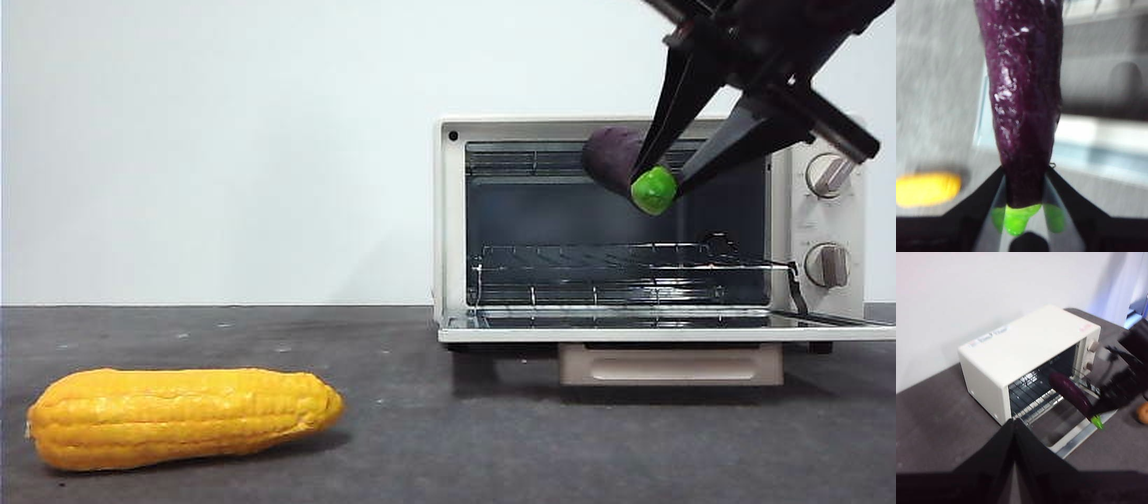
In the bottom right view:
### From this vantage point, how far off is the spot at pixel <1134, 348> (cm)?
Looks like 44.2 cm.

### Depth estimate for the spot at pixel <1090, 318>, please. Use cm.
I'd say 112.6 cm.

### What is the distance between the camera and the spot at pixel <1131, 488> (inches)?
Depth: 2.1 in.

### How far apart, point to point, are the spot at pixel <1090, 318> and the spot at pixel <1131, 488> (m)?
Straight line: 1.153 m.

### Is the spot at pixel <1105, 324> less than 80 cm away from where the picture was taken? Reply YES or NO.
NO

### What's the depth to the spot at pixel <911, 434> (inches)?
About 27.0 in.

